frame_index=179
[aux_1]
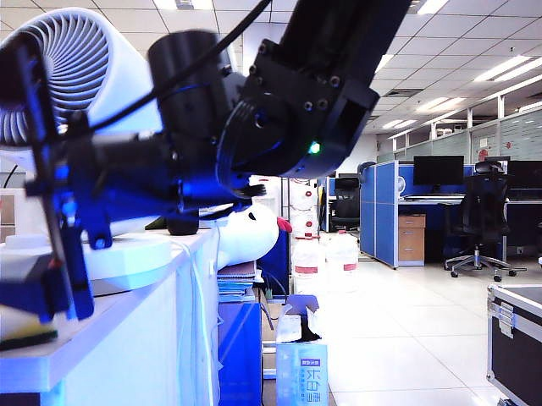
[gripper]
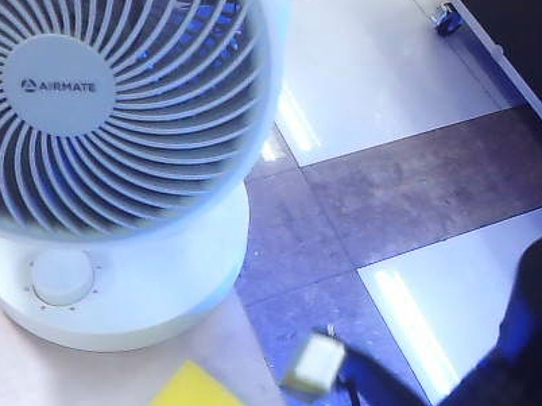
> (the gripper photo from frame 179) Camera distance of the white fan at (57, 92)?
about 260 mm
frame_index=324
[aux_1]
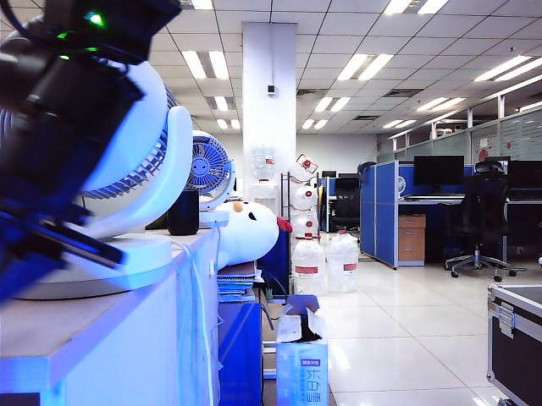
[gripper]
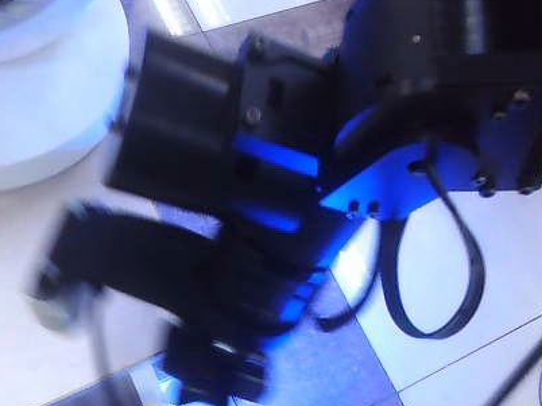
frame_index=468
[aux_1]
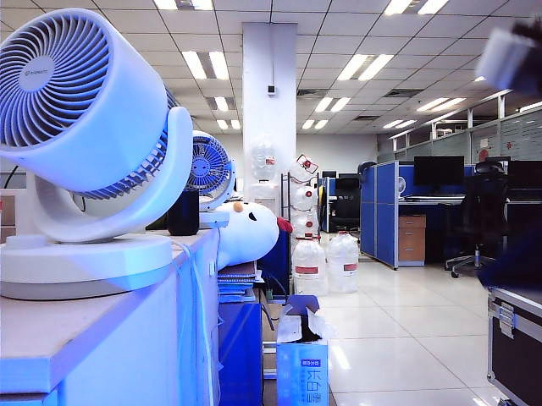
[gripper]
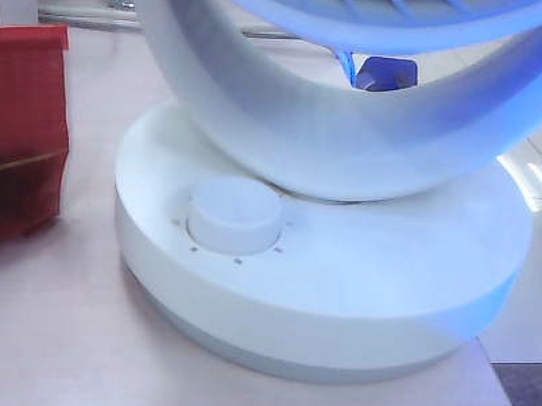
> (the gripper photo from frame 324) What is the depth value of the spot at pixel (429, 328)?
about 1287 mm
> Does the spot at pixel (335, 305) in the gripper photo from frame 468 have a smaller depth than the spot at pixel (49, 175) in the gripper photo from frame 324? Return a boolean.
true
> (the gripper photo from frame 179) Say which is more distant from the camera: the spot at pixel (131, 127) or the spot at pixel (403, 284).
the spot at pixel (403, 284)
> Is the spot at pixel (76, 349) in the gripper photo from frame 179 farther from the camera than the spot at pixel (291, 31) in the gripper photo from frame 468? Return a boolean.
true
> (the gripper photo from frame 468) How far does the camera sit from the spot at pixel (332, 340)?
about 237 mm
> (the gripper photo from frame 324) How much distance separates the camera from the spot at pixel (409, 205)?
about 207 mm
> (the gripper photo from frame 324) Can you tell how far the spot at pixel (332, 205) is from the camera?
about 214 mm
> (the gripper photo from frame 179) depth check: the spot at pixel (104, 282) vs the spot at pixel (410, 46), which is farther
the spot at pixel (410, 46)
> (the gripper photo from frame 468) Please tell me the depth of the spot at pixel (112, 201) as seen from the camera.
about 345 mm
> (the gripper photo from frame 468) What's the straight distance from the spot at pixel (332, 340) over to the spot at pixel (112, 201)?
about 166 mm
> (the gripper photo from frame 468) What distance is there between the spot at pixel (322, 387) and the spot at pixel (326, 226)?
about 70 mm
